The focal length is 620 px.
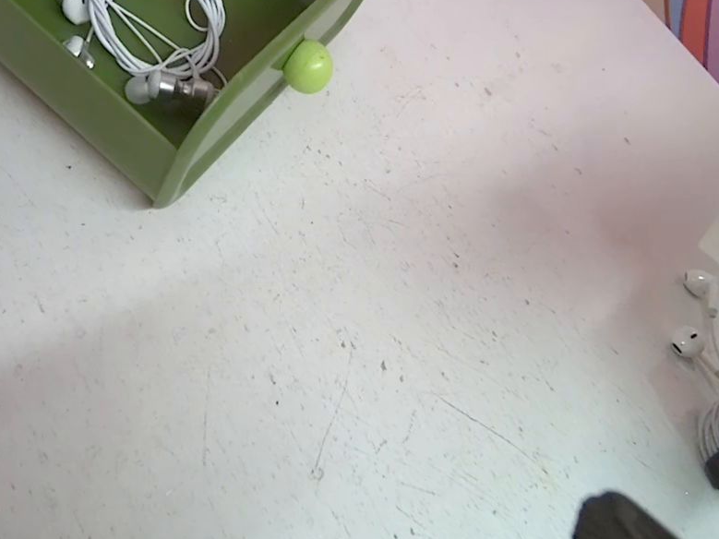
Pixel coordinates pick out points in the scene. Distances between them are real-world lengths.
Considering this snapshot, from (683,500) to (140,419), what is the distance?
26.3cm

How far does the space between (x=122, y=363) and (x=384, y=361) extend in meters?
0.113

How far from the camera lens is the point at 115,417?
0.213 m

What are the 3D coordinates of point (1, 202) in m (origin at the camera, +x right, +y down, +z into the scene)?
(-0.137, -0.024, 0.220)

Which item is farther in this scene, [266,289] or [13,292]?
[266,289]

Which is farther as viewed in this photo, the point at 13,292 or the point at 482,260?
the point at 482,260

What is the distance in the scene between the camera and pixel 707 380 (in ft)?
1.282

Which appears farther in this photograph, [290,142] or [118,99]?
[290,142]

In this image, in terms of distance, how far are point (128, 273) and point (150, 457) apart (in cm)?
6.5

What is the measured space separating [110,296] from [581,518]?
17.9 cm

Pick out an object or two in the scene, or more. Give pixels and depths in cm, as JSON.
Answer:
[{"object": "bottom drawer", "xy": [42, 70], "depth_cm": 21.7}]

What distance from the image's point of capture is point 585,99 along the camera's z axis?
475 mm

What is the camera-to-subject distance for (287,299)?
10.59 inches

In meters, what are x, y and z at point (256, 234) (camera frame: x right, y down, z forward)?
(-0.047, -0.016, 0.274)

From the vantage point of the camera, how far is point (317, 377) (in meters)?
0.261

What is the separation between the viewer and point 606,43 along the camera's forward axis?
538 millimetres

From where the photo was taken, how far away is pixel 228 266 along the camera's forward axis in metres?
0.261

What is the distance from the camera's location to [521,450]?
0.982 ft
